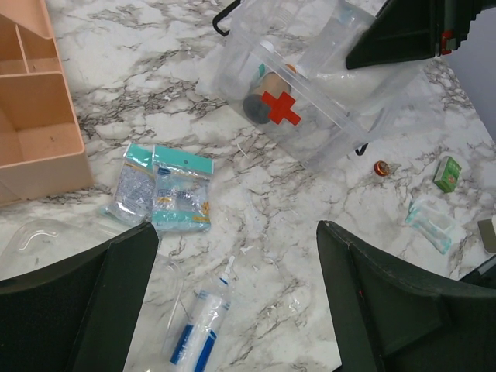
Were the teal-topped packet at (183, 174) and the green box at (448, 170) placed side by side, the wider one would be the teal-topped packet.
For the white bottle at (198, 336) versus the green box at (448, 170) in the camera frame, the vertical direction is down.
Carrying the red cross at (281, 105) to the teal-topped packet means a horizontal move to the left in the frame.
Moving the teal-topped packet over to the green box at (448, 170) requires a horizontal shift in the frame to the right.
Vertical direction in the photo, the teal-topped packet to the red cross: up.
